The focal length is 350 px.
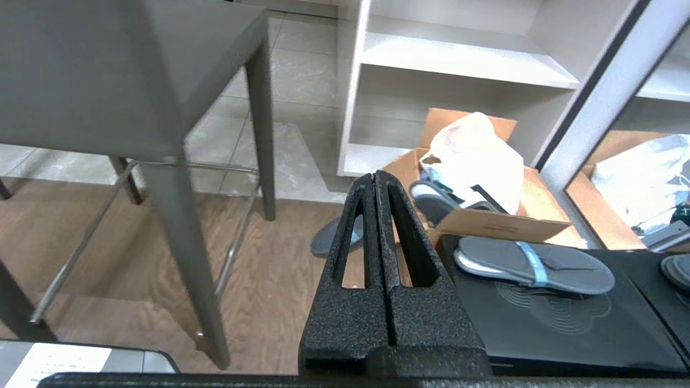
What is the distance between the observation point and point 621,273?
0.703m

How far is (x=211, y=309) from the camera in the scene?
55.0cm

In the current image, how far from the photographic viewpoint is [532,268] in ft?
2.086

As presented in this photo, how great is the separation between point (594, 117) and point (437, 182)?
417 mm

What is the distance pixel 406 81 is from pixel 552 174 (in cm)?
56.5

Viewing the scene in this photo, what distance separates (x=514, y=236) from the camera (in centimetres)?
71.5

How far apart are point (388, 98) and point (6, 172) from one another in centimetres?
123.4

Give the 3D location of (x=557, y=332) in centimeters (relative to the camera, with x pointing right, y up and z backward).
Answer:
(35.0, -23.4, -57.8)

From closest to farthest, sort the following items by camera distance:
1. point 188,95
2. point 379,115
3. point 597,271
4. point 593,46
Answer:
point 188,95 → point 597,271 → point 593,46 → point 379,115

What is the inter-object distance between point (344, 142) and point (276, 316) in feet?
1.592

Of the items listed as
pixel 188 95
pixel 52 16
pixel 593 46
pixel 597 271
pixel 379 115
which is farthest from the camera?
pixel 379 115

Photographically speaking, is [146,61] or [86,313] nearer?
[146,61]

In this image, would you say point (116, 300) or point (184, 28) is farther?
point (116, 300)

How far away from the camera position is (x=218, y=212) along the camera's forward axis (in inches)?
40.11

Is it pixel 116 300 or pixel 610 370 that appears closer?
pixel 610 370

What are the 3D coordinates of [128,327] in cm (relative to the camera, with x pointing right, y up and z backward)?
(-48.2, -29.3, -75.0)

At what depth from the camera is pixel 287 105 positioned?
1.514m

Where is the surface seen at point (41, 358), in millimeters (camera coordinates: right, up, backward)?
(-414, -222, -462)

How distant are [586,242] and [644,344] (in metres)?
0.271

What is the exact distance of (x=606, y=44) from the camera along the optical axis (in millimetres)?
797

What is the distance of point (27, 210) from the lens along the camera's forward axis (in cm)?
93.5

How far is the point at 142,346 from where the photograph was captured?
2.379 feet

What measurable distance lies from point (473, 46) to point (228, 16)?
0.685m
